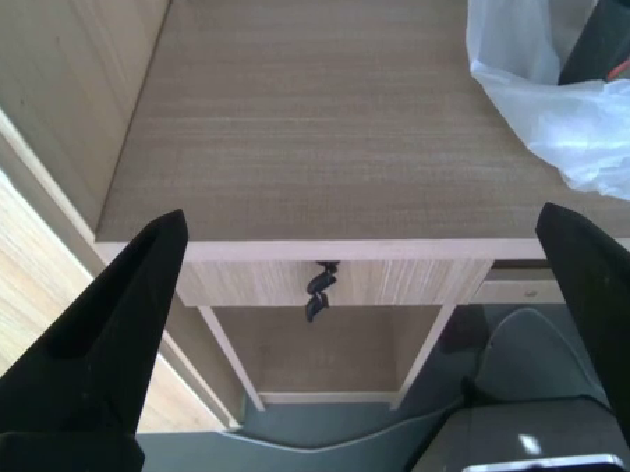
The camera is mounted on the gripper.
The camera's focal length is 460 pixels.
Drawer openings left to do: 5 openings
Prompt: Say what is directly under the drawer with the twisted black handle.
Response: an open wooden compartment

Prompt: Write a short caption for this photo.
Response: A gripper's view of a wooden desk with a drawer and a plastic bag.

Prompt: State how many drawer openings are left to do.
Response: There are 5 openings left to do.

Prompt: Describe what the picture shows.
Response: Two black gripper fingers reach over a brown wood-grain surface with a pale drawer and an open compartment below it, and a white plastic bag holding a dark object sits at the upper right.

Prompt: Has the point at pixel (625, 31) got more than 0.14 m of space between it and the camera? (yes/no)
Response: yes

